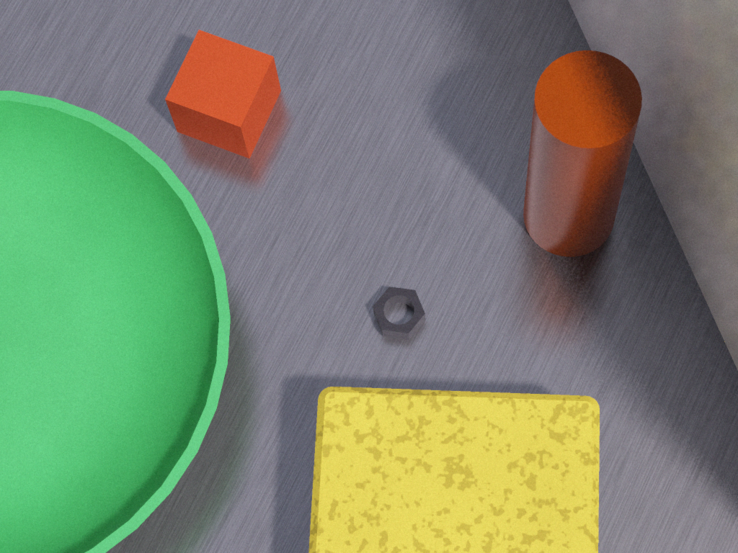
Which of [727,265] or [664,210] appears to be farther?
[664,210]

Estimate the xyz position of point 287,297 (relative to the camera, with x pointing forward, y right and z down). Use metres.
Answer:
(0.516, -0.023, 0.006)

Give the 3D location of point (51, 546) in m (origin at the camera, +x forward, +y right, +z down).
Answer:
(0.479, -0.084, 0.071)

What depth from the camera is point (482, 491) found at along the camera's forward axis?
1.507 feet

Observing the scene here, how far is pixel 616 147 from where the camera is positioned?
17.50 inches

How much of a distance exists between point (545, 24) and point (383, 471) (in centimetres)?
15.5

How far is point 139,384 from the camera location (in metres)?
0.503

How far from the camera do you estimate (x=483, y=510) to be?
1.502 ft

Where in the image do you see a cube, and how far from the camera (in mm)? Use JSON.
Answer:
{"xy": [223, 93], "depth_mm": 512}

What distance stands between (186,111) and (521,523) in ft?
0.501

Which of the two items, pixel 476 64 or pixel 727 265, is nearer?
pixel 727 265

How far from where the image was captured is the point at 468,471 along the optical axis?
46.1 centimetres

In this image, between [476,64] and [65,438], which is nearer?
[65,438]

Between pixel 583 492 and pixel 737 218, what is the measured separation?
3.10 inches

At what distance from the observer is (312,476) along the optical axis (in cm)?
49.9

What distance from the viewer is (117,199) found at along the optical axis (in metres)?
0.510

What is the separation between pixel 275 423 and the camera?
19.86 inches

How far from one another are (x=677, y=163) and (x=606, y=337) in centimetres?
5.4
